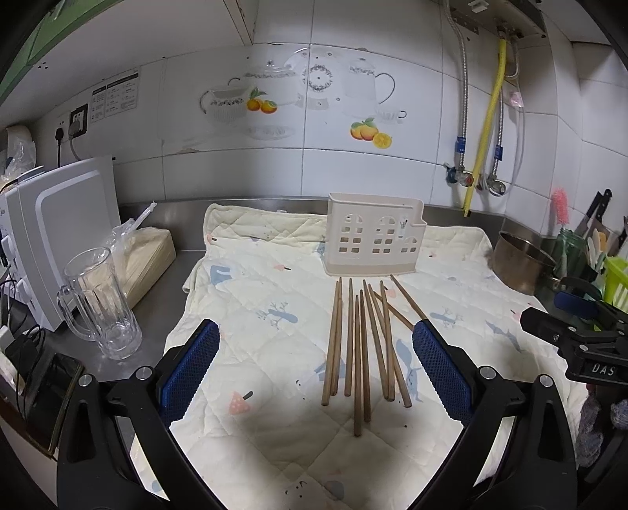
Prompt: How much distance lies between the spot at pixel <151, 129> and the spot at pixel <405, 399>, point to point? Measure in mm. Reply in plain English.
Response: The spot at pixel <151, 129> and the spot at pixel <405, 399> are 674 mm apart.

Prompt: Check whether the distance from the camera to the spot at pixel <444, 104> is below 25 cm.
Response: no

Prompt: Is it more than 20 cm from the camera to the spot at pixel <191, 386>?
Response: no

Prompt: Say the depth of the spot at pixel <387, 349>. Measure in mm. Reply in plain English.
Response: Measured from the camera, the spot at pixel <387, 349> is 286 mm away.

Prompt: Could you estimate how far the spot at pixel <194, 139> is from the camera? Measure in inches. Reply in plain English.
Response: The spot at pixel <194, 139> is at a depth of 17.2 in.

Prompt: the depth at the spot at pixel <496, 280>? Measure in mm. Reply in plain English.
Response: From where the picture was taken, the spot at pixel <496, 280> is about 448 mm away.

